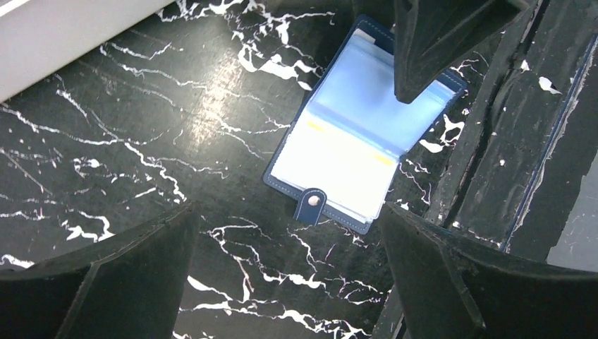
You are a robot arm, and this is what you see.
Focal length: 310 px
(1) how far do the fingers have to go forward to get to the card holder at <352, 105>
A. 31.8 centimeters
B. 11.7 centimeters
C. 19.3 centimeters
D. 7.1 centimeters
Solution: B
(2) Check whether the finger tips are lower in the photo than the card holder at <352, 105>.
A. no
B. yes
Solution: B
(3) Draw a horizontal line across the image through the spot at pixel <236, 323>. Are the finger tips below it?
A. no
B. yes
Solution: A
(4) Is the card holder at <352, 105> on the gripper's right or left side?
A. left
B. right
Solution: B
